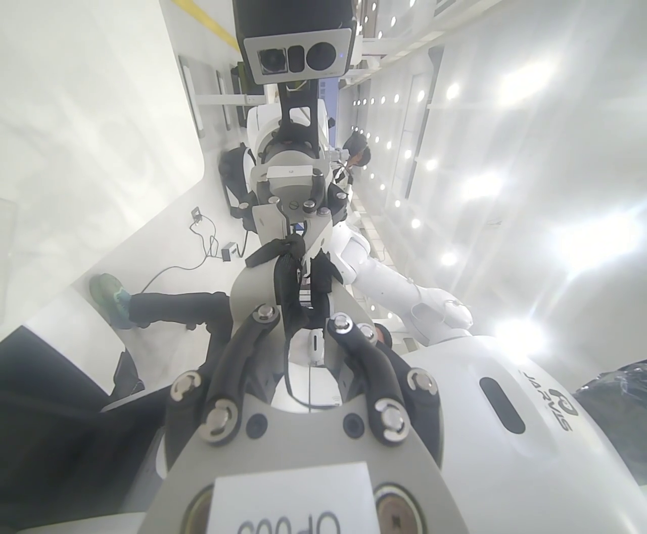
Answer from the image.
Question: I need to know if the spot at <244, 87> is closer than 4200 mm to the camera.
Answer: yes

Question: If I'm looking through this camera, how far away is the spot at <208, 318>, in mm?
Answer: 1000 mm

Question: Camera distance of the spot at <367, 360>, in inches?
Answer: 3.0 in

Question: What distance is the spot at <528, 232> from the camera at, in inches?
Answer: 144.6 in

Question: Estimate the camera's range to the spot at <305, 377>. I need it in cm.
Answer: 36.7 cm

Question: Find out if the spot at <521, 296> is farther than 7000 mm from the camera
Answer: no

